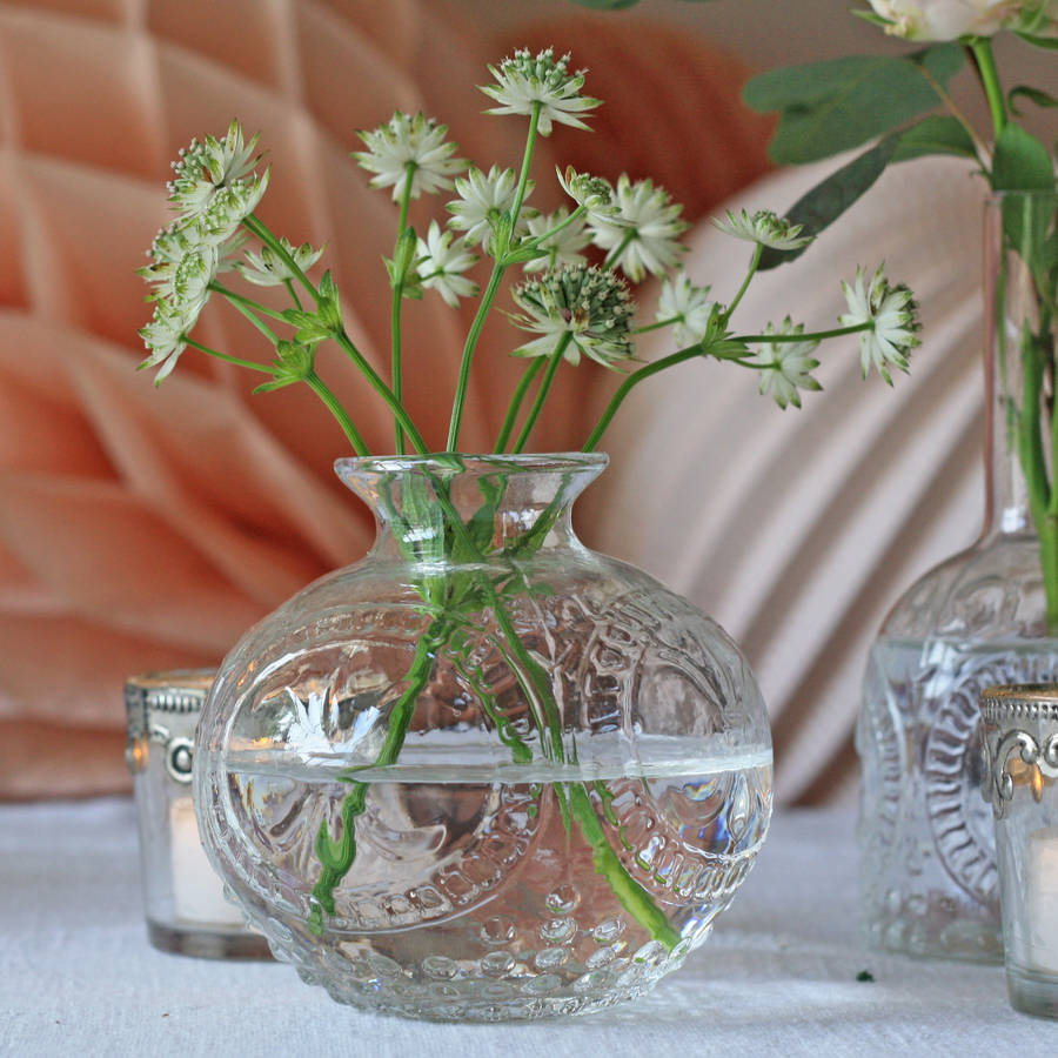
1. From this vantage point, how far off is the clear glass vase at [482, 756]? A rough figure will do.
43 cm.
2. Longest visible extent of the glass votive holder at [176, 825]? A rough figure will do.
6 cm.
3. Along the viewing direction, how far away is the small white flower cluster at [504, 235]? A rough figure will do.
43 cm.
4. Width of the clear glass vase at [482, 756] please. A rough figure will do.
11 cm.
5. Tell me the distance between the camera and the glass votive holder at [176, 825]. A rough figure will do.
53 cm.
